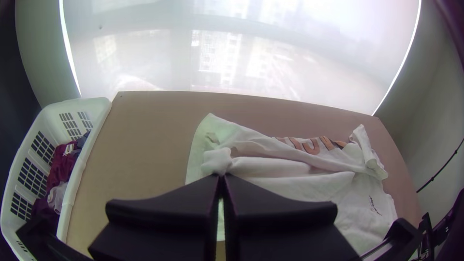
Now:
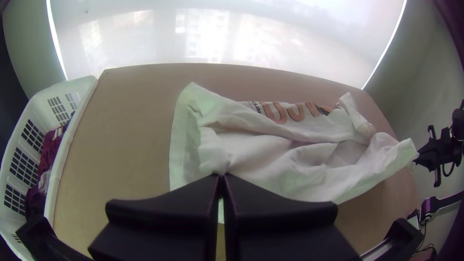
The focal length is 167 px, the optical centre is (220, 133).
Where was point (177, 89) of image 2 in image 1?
[192, 121]
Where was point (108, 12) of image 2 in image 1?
[123, 30]
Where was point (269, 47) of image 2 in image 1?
[283, 74]
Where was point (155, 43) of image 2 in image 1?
[170, 65]
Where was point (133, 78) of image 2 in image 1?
[148, 104]
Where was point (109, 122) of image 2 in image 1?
[124, 151]
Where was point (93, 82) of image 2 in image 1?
[106, 105]
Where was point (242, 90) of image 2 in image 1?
[257, 124]
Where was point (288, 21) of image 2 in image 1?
[303, 48]
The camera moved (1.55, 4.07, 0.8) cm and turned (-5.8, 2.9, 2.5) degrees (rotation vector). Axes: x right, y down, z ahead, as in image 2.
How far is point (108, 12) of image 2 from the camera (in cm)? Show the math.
Match in image 1: (123, 30)
Lens distortion: too large to triangulate
Depth ~ 40.7 cm
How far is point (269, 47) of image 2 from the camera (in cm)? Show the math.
Match in image 1: (283, 74)
Lens distortion: too large to triangulate
Depth ~ 66.2 cm
